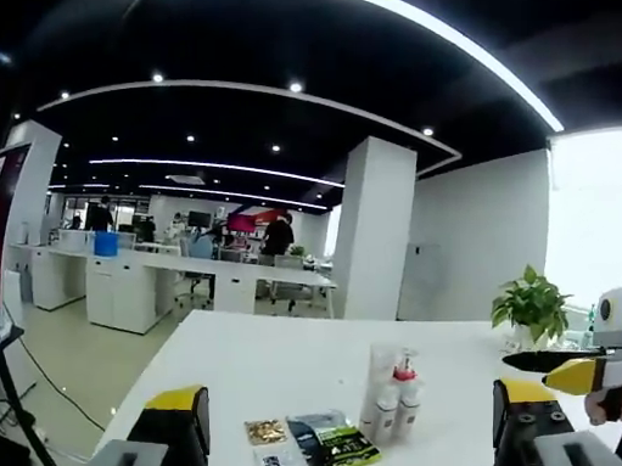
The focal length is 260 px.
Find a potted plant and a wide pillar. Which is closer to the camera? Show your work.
Potted plant: pixel (532, 302), depth ≈ 84.7 cm
Wide pillar: pixel (373, 241), depth ≈ 292.1 cm
Comparison: 84.7 < 292.1
Closer to the camera: potted plant
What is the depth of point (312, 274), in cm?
319.2
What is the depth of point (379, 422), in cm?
36.6
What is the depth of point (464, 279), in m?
2.922
